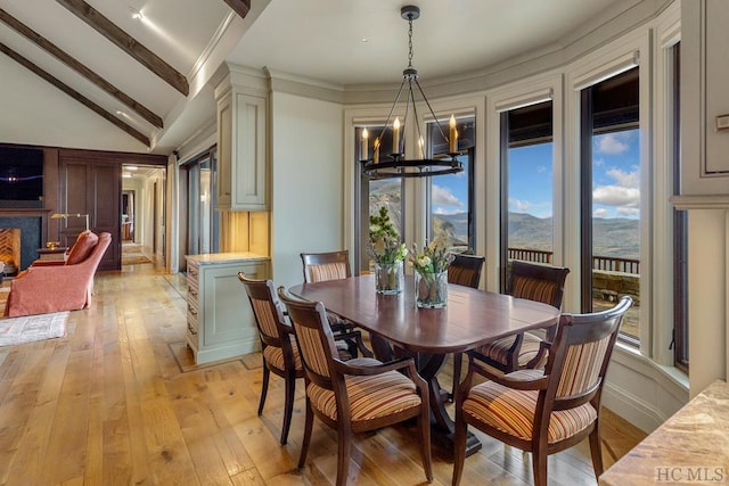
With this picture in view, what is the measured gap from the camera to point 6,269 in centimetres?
777

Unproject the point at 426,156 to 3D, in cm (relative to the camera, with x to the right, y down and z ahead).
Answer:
(67, -93, 418)

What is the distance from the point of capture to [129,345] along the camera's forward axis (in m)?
3.99

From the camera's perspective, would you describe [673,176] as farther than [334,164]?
No

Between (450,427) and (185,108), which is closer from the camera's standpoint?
(450,427)

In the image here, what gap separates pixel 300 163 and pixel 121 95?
4.49m

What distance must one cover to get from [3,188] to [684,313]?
1040 centimetres

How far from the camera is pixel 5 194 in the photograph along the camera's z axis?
24.8 feet

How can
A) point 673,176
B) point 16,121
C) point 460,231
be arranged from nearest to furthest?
1. point 673,176
2. point 460,231
3. point 16,121

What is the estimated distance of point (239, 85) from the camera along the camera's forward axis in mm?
3697

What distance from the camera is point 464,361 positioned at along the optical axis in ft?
11.8

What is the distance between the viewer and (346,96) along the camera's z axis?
4246mm

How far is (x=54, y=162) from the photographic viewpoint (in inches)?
315

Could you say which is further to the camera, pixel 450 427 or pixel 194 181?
pixel 194 181

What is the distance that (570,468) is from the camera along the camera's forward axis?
204 cm

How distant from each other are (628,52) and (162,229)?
10.2 meters

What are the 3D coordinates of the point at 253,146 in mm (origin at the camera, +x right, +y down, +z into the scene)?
(-1092, -952, 3824)

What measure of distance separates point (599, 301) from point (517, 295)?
747mm

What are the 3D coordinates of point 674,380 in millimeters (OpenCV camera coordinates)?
(1739, 772, 2178)

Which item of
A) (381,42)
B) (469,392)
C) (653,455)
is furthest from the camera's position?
(381,42)

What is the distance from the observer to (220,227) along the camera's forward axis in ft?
18.2

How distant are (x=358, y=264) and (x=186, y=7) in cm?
302

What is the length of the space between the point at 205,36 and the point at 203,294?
2468 millimetres
